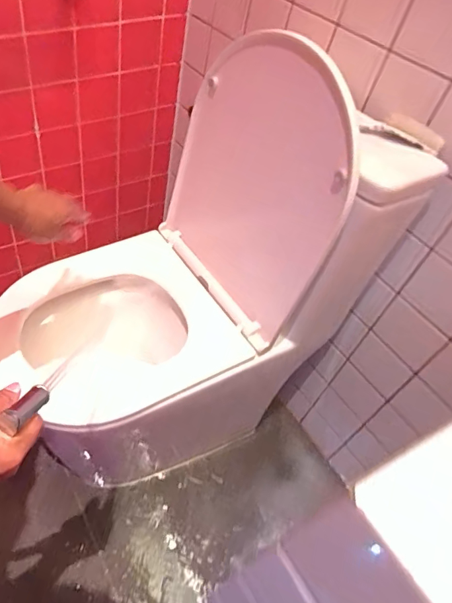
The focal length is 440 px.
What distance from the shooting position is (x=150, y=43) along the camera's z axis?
0.886 m

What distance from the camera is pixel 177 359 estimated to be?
2.648ft

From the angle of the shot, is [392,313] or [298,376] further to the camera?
[298,376]

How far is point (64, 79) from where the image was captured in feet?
2.748

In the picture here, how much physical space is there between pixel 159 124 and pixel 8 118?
362 mm

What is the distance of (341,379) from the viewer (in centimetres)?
94.6

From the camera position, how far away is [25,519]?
842mm

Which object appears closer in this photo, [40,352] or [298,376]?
[40,352]

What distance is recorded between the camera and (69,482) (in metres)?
0.897

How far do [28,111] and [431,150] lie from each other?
2.391 ft

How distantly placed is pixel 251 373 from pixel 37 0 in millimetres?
864

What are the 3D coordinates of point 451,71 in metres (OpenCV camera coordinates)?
(0.259, -0.279, 0.586)

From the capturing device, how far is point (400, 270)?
2.468 feet

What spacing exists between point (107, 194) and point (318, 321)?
2.027ft

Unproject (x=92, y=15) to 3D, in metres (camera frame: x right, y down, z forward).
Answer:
(-0.256, -0.542, 0.778)

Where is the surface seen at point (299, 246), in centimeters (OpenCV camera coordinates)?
(12.1, -10.3, 84.9)

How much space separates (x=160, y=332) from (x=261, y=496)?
1.432ft

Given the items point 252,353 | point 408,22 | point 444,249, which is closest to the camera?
point 408,22

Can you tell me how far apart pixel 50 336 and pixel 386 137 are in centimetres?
62.0

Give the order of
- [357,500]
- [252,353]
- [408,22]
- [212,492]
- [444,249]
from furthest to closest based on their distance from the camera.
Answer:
[212,492] → [252,353] → [444,249] → [408,22] → [357,500]

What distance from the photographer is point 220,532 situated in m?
0.912

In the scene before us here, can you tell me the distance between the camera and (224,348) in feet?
2.616
